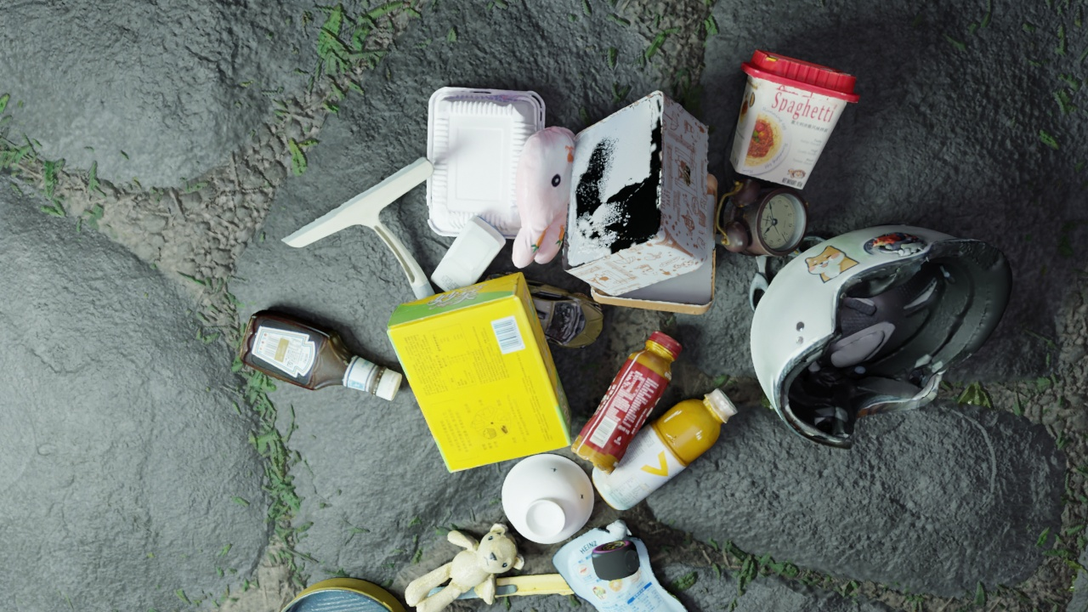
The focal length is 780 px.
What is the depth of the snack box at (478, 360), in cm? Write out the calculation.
Endpoints: (450, 290), (506, 461)
Real span ≈ 20.9 cm
Span in the image = √((506 - 450)² + (461 - 290)²) = 180 px
Depth = focal length × real span / span in the image = 780 × 20.9 / 180 = 90.6 cm
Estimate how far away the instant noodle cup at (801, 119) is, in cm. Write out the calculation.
Endpoints: (805, 61), (773, 183)
Real span ≈ 13.6 cm
Span in the image = √((805 - 773)² + (183 - 61)²) = 126 px
Depth = focal length × real span / span in the image = 780 × 13.6 / 126 = 84.2 cm
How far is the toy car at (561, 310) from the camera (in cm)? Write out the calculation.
Endpoints: (530, 293), (604, 316)
Real span ≈ 9.3 cm
Span in the image = √((604 - 530)² + (316 - 293)²) = 77 px
Depth = focal length × real span / span in the image = 780 × 9.3 / 77 = 94.2 cm
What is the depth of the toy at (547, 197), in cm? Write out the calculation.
Endpoints: (550, 126), (535, 263)
Real span ≈ 15.4 cm
Span in the image = √((550 - 535)² + (263 - 126)²) = 138 px
Depth = focal length × real span / span in the image = 780 × 15.4 / 138 = 87.0 cm
